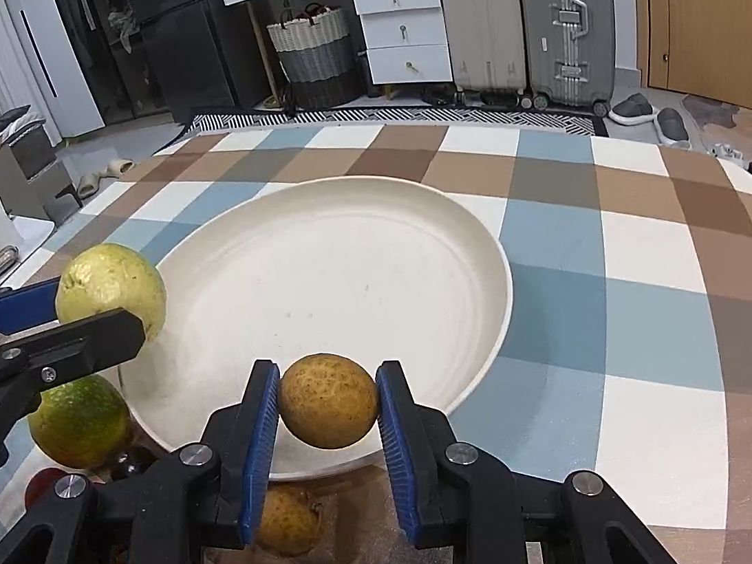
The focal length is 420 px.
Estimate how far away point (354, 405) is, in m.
0.10
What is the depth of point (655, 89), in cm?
139.5
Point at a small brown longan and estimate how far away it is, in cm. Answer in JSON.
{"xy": [328, 400], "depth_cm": 9.9}
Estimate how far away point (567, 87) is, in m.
1.22
